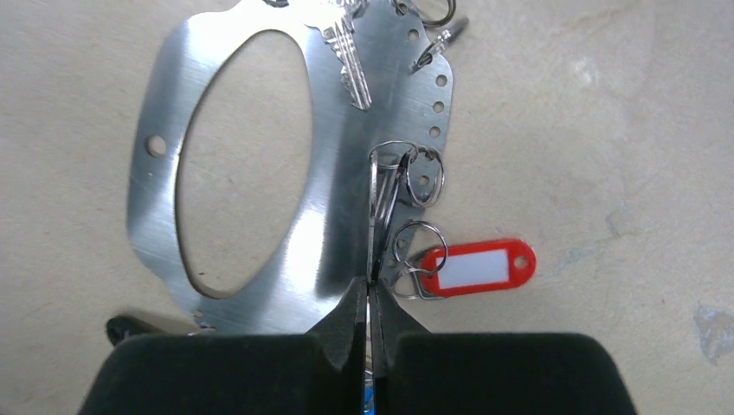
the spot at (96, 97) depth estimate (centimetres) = 14.7
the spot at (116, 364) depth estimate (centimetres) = 3.4
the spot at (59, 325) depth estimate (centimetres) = 17.6
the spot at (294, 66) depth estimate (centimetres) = 14.3
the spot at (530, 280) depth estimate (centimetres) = 16.7
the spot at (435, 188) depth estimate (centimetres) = 15.5
